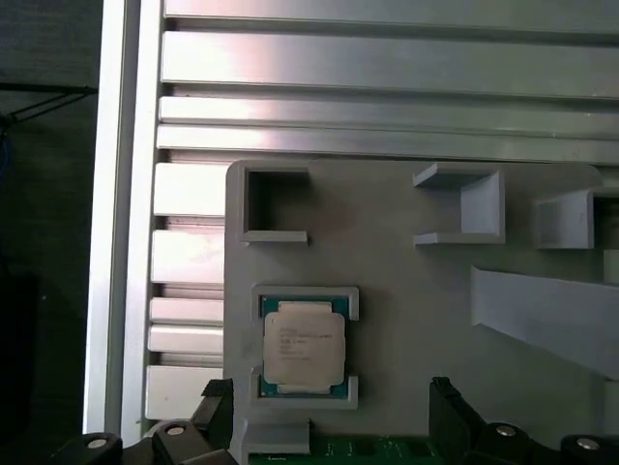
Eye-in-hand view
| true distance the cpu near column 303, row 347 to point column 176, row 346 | 7.8 centimetres |
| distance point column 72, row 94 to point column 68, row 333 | 65.0 centimetres |
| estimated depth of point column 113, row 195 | 22.6 centimetres |
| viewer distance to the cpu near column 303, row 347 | 20.2 centimetres |
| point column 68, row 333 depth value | 106.8 centimetres |
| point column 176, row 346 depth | 22.5 centimetres |
